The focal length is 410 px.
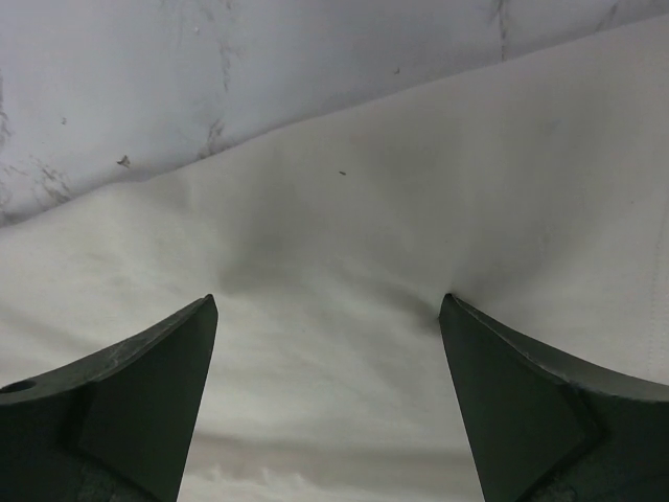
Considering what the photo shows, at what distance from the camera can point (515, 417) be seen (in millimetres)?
90

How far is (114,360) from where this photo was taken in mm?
90

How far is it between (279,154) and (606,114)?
0.334 ft

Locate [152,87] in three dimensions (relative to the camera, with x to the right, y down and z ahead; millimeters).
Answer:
(-64, -58, 144)

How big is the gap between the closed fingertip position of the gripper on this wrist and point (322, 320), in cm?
2.2

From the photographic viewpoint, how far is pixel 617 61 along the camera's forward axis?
0.111 metres

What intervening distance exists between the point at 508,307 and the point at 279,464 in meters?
0.147

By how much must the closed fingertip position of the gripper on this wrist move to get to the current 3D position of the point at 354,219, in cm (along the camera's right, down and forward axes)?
(1.0, -3.3, -0.1)

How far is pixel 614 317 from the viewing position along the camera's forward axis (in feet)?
0.464

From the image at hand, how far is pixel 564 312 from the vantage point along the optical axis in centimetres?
14.5

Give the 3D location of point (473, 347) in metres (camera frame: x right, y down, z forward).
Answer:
(0.040, 0.028, 0.117)

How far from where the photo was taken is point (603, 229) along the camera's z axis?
0.130 metres

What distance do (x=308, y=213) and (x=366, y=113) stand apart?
0.041m

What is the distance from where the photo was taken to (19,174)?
17.3 centimetres

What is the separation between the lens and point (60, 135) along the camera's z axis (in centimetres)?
16.1

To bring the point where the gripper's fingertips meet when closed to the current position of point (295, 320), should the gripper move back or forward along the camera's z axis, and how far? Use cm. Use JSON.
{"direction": "forward", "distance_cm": 2.4}

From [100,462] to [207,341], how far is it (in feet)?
0.209

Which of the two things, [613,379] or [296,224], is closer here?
[613,379]

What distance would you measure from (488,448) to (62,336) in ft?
0.690

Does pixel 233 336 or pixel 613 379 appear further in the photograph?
pixel 233 336

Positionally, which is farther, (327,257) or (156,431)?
(327,257)

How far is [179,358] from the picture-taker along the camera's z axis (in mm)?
114

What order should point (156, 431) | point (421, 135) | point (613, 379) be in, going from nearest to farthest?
point (613, 379) < point (156, 431) < point (421, 135)

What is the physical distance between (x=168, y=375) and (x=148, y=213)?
0.084m

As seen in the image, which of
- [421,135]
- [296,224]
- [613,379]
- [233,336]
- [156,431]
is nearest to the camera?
[613,379]

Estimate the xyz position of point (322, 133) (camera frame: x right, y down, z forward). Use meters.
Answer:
(-0.003, -0.040, 0.137)

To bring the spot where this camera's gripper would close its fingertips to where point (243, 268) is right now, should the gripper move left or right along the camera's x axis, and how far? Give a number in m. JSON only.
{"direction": "left", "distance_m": 0.035}
